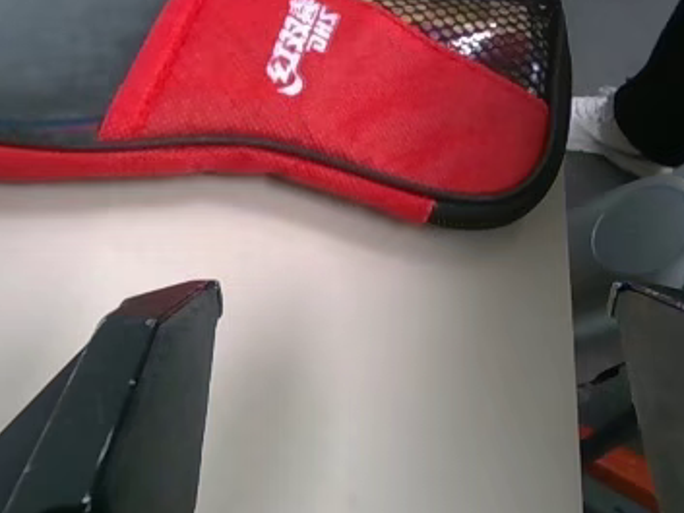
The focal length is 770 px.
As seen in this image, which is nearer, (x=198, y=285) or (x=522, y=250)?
(x=198, y=285)

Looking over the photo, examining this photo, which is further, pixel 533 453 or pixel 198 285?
pixel 533 453

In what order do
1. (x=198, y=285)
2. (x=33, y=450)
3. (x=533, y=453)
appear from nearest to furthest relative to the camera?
(x=33, y=450) < (x=198, y=285) < (x=533, y=453)

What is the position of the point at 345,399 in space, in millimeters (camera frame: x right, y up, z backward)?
(1, -35, -187)

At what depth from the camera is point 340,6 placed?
0.727 feet

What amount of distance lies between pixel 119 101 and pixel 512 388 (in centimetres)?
12.6

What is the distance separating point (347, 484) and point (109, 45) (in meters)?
0.13

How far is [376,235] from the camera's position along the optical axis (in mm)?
216

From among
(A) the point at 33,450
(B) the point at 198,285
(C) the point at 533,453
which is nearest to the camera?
(A) the point at 33,450

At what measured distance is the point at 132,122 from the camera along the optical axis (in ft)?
0.65

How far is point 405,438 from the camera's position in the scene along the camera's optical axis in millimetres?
184

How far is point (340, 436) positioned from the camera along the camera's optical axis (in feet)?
0.59

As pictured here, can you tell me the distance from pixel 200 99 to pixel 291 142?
1.06 inches

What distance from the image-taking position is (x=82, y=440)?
6.5cm

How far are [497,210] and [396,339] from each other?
0.05m

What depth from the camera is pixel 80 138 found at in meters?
0.20

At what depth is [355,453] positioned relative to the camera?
179 millimetres

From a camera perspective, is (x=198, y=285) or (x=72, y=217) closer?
(x=198, y=285)

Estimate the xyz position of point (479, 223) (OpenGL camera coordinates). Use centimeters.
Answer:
(3.8, 0.9, -21.2)

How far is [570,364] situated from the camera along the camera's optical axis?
0.20 meters

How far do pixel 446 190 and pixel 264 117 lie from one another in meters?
0.05

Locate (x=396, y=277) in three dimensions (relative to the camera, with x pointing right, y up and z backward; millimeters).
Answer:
(15, -6, -209)

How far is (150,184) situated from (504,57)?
0.11 meters
